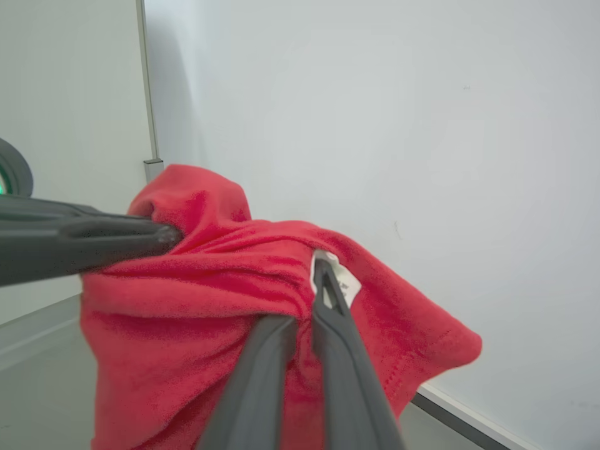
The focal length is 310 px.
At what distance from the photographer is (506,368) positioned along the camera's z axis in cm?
49.5

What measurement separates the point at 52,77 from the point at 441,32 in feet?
2.162

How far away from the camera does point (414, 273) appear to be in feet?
1.855

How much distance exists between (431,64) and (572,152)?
226 mm

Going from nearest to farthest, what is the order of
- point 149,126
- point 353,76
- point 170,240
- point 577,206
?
point 170,240
point 577,206
point 353,76
point 149,126

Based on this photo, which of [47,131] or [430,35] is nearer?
[430,35]

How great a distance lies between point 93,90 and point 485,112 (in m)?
0.709

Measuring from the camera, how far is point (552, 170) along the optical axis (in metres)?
0.390

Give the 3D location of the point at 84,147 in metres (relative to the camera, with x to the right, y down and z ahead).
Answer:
(-0.442, -0.158, 0.645)

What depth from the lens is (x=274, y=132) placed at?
0.713m

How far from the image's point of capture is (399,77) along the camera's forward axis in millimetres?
495

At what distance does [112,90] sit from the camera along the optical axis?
658mm

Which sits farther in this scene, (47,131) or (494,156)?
(47,131)

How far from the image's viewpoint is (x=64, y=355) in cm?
59.2

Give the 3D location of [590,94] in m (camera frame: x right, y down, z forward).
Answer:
(0.344, -0.156, 0.347)

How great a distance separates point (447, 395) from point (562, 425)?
194 millimetres

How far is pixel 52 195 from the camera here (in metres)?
0.622
